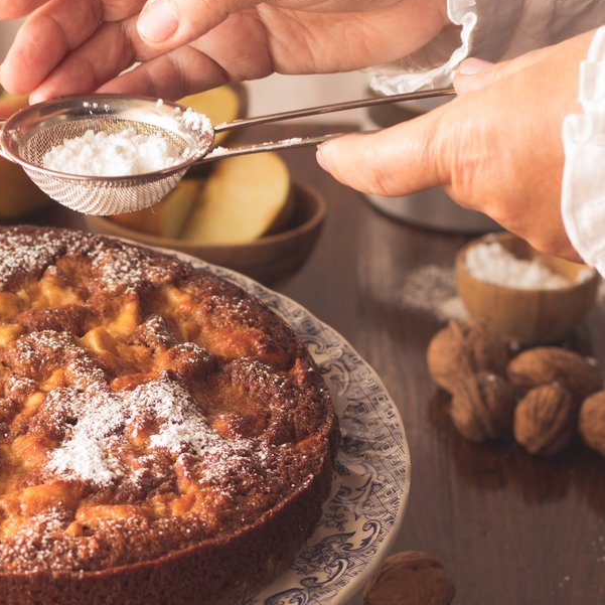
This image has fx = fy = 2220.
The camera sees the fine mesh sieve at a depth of 81.5cm.
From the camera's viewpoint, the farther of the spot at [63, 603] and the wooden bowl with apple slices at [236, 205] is the wooden bowl with apple slices at [236, 205].
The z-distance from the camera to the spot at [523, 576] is 78.8cm.
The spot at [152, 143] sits 79.4cm from the camera.
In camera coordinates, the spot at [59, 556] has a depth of 66.9cm.
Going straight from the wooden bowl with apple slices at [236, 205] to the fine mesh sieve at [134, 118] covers 13.1cm.
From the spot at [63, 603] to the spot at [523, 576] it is 20.3cm.
